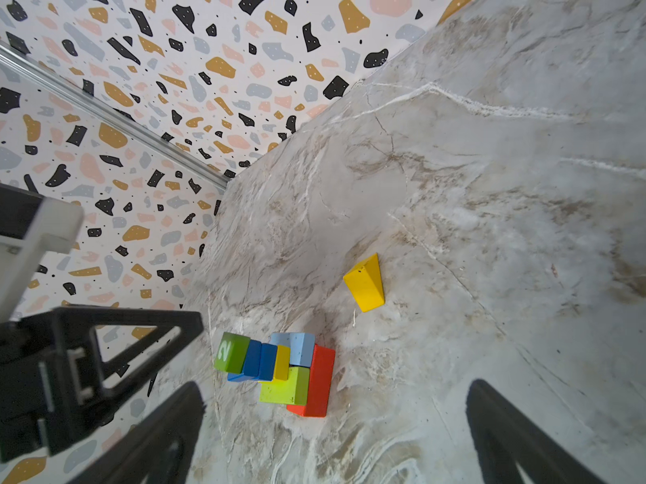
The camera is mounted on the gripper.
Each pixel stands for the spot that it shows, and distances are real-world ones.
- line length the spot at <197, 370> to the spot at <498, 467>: 56.1 cm
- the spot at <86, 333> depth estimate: 15.6 cm
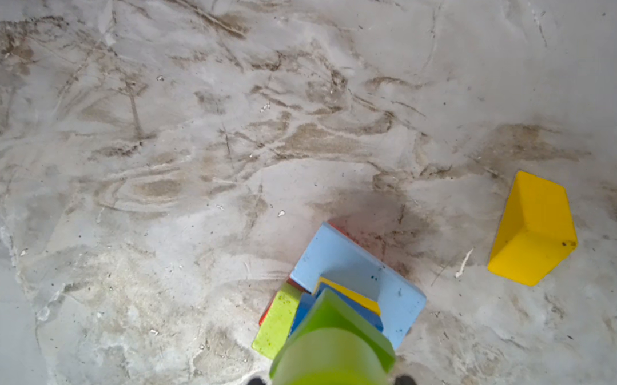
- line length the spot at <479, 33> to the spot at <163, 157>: 19.8 cm
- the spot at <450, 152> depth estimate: 22.0 cm
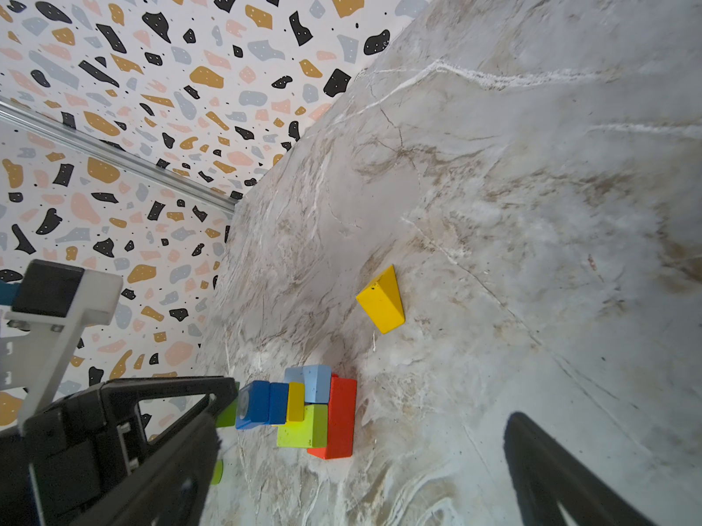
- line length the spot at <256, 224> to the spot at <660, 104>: 64.0 cm
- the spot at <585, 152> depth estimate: 18.0 cm
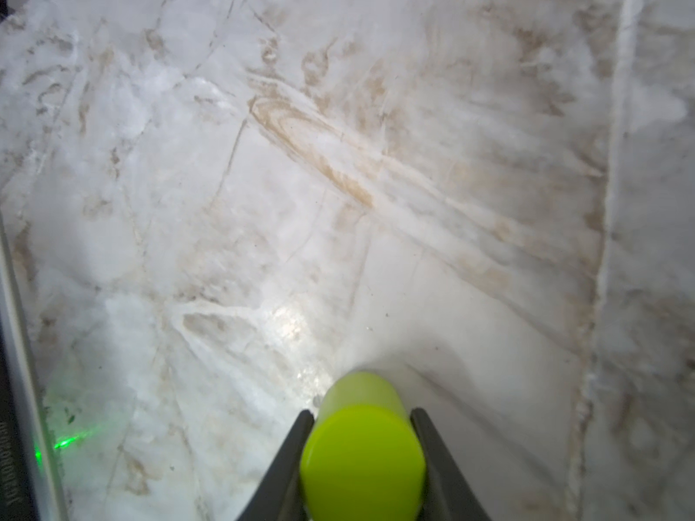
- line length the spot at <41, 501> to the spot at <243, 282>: 13.2 cm
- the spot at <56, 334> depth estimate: 15.3 cm
